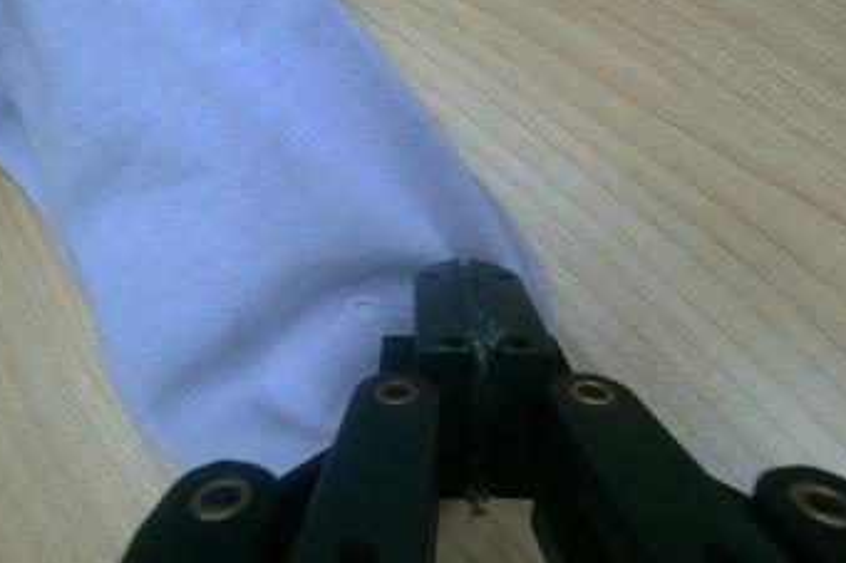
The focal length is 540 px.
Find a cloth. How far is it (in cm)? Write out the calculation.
Position in the image: (207, 130)
Opposite edges: (62, 257), (368, 41)
Size in pixels = √((368 − 62)² + (257 − 41)²) = 375 px
Real size ≈ 8.2 cm
Distance = focal length × real size / size in pixels = 540 × 8.2 / 375 = 11.8 cm
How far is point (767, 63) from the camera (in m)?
0.134
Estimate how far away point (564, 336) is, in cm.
11.3
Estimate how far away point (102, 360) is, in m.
0.113
